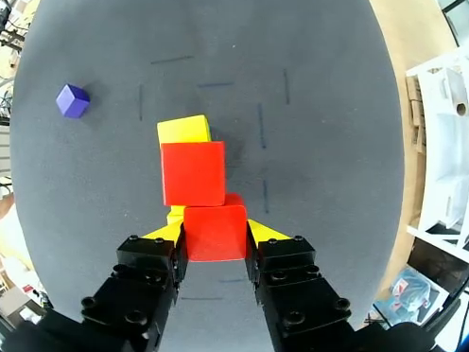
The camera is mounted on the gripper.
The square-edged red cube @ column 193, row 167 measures three centimetres across.
